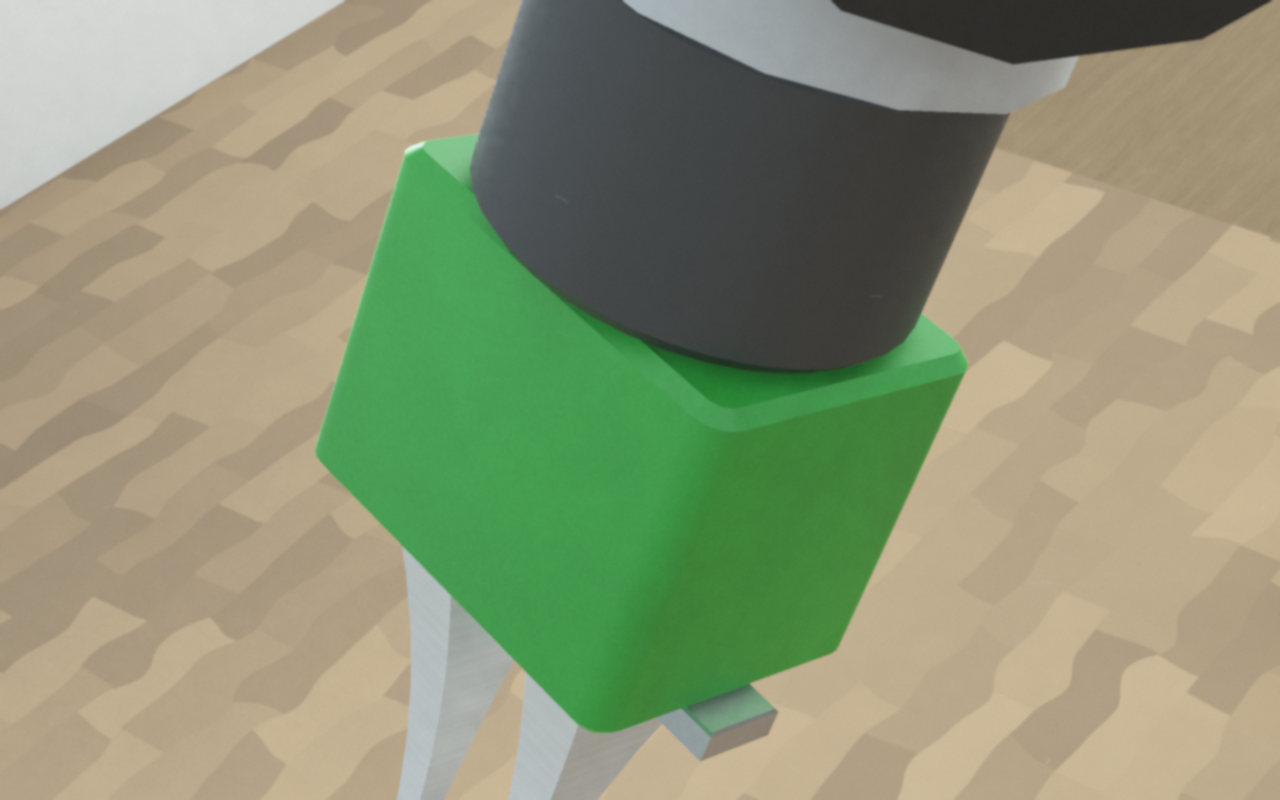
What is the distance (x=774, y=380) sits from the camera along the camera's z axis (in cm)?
35.7

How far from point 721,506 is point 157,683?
60.5 cm

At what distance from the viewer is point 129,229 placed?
1.169m

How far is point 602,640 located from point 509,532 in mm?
23

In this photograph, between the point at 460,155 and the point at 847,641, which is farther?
the point at 847,641

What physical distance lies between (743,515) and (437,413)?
0.053 meters

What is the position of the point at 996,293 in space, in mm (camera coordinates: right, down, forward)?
(154, -46, 1092)

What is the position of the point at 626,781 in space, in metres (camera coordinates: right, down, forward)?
(-0.005, 0.131, 0.872)

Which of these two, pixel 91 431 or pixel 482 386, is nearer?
pixel 482 386

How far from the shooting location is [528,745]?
415 millimetres

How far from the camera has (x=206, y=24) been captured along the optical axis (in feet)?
4.130

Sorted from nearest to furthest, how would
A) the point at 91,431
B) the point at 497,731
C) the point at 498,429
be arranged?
the point at 498,429 → the point at 497,731 → the point at 91,431

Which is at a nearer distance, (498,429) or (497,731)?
(498,429)

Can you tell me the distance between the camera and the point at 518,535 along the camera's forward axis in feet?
1.235

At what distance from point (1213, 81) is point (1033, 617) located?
214.4 cm

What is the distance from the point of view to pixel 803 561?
0.383m

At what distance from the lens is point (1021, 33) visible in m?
0.304

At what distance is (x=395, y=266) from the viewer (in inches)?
15.20

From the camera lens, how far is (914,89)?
0.325 meters

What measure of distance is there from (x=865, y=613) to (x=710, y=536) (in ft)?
1.911

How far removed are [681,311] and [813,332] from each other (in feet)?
0.063

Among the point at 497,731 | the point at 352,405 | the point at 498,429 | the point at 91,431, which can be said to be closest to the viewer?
the point at 498,429

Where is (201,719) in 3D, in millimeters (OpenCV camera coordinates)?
(-157, 115, 908)
